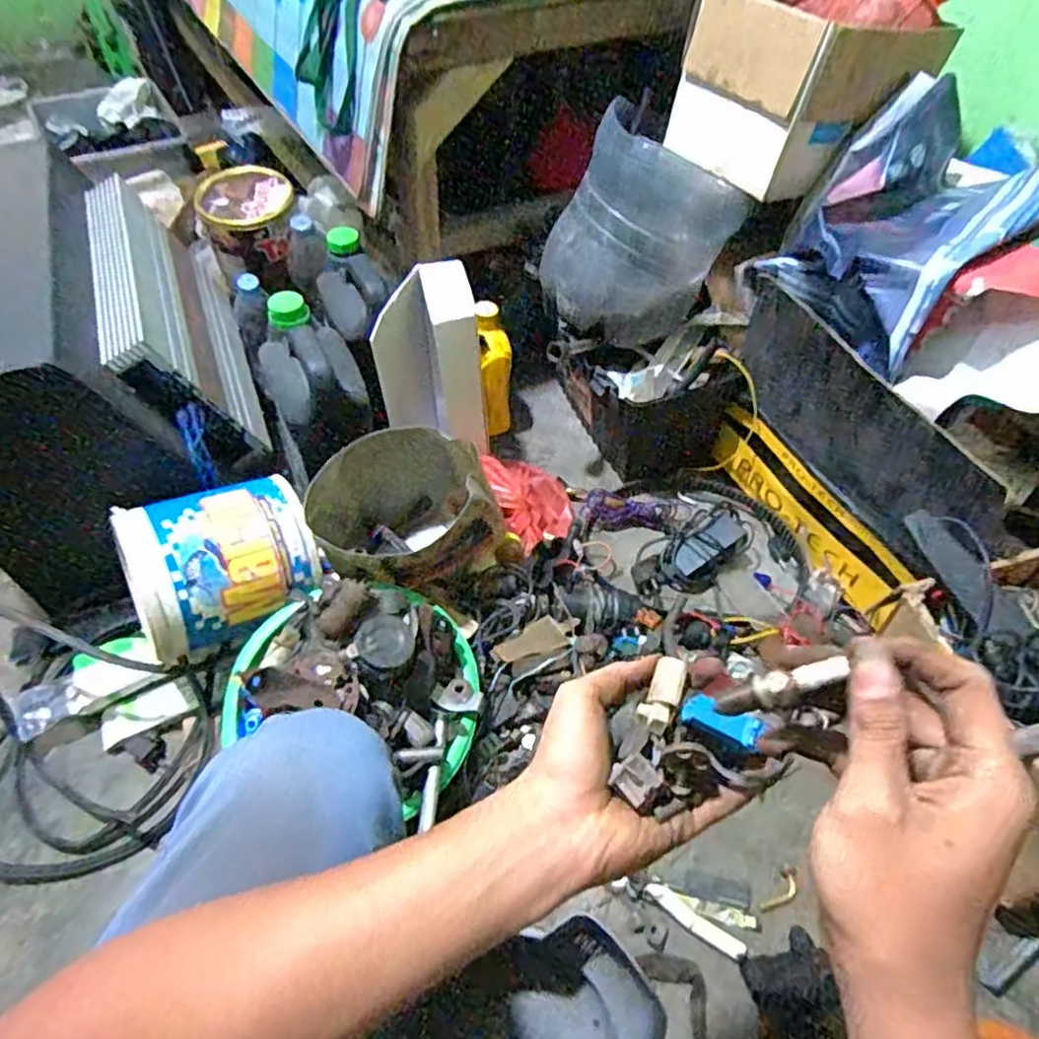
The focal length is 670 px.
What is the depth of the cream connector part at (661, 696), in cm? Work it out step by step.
Edge pixels: (681, 659), (649, 731)
True size ≈ 4.6 cm
Size in the image = √((681 − 649)² + (731 − 659)²) = 79 px
Distance from the camera = focal length × true size ÷ size in the image = 670 × 4.6 ÷ 79 = 39.0 cm
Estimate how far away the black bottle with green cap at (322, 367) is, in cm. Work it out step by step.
Edge pixels: (268, 297), (352, 439)
True size ≈ 21.4 cm
Size in the image = √((352 − 268)² + (439 − 297)²) = 165 px
Distance from the camera = focal length × true size ÷ size in the image = 670 × 21.4 ÷ 165 = 86.9 cm
